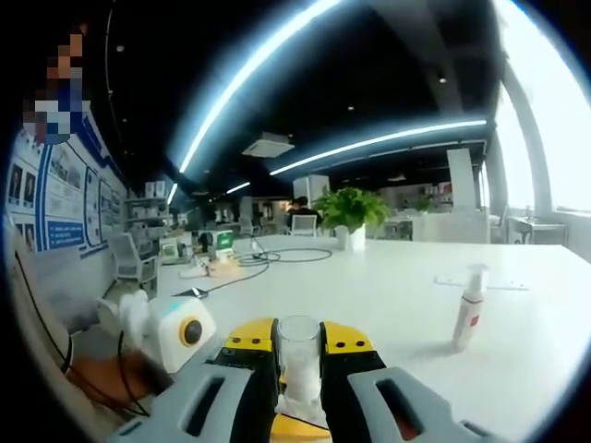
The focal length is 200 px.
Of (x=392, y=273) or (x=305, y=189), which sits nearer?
(x=392, y=273)

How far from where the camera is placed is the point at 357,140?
11.653ft

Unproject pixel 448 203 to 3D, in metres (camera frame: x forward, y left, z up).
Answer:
(3.704, -3.444, 0.591)

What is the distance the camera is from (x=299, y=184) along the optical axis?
4.832 meters

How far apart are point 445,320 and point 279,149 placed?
4.037 meters

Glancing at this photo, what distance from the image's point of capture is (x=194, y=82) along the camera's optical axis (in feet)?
5.426

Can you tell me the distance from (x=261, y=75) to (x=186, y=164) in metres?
3.073

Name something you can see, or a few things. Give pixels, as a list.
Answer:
- clear cover (301, 354)

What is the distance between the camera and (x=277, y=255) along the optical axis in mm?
968

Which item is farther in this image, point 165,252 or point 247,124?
point 247,124

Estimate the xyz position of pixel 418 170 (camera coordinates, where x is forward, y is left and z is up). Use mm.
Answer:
(4116, -2871, 1444)

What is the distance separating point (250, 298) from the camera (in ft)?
1.482

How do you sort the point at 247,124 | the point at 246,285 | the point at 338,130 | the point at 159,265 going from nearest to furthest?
the point at 246,285 < the point at 159,265 < the point at 247,124 < the point at 338,130

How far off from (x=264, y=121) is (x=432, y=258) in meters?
3.143

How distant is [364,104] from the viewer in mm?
2424

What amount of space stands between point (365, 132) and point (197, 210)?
4461 mm

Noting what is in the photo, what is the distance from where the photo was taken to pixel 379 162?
14.341 ft

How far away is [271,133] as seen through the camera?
3281 mm
